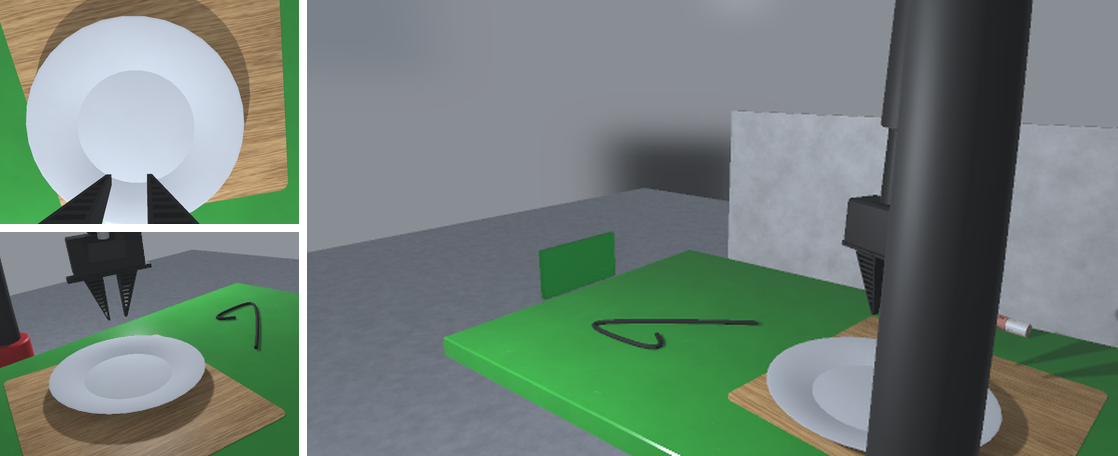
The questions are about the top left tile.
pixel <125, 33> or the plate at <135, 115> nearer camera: pixel <125, 33>
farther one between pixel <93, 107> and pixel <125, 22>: pixel <93, 107>
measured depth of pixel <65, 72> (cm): 18.4
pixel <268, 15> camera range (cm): 18.5
